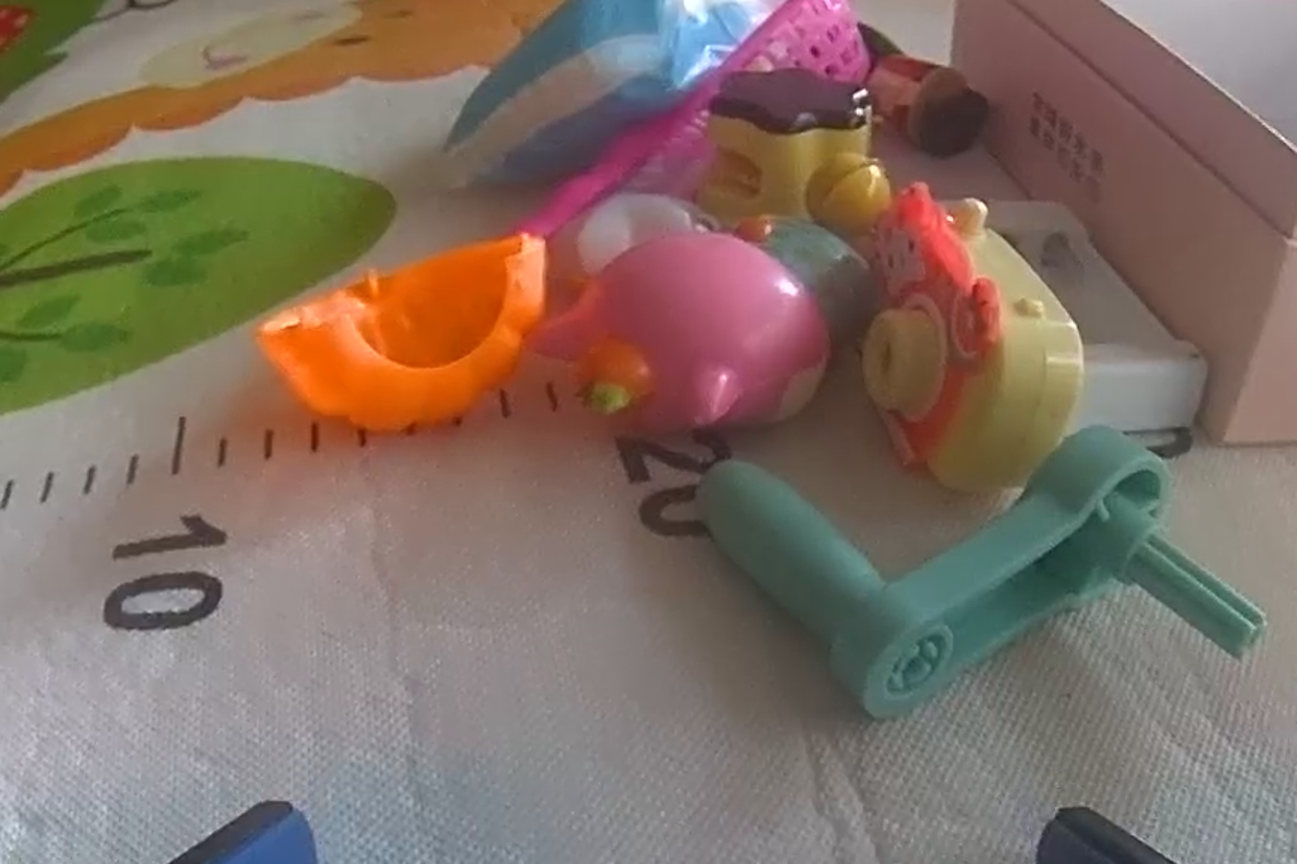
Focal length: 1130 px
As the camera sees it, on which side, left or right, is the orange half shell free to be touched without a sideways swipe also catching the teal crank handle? left
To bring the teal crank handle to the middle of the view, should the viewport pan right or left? right
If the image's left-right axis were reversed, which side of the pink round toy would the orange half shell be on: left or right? right
